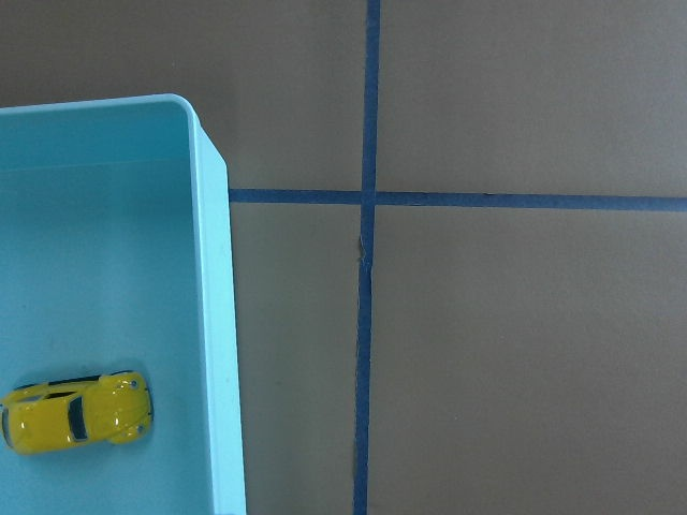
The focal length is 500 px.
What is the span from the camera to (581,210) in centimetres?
36.7

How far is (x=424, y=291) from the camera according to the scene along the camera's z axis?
0.37 meters

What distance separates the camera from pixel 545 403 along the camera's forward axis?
0.36 metres

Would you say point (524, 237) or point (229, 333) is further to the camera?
point (524, 237)

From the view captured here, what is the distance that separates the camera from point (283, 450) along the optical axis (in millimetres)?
367

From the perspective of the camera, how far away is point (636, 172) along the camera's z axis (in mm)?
367

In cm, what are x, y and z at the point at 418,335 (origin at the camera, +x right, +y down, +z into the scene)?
(5.4, 5.9, 36.7)

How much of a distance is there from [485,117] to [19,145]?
1.071 feet

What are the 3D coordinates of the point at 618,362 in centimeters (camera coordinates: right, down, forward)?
(20.1, 7.8, 36.3)

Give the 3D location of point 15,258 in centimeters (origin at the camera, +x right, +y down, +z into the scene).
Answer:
(-24.9, 0.2, 37.4)

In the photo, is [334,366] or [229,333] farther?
[334,366]

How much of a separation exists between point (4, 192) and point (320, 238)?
9.54 inches

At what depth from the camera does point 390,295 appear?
36.9 centimetres

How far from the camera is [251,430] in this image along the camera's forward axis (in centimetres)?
36.8

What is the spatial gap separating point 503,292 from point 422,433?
0.12m

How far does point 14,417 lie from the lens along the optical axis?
0.34 meters

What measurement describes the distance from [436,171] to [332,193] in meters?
0.08

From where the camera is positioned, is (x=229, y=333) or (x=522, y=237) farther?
(x=522, y=237)

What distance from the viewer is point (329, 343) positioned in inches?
14.51

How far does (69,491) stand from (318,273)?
248mm

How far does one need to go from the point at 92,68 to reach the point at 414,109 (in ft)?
0.81
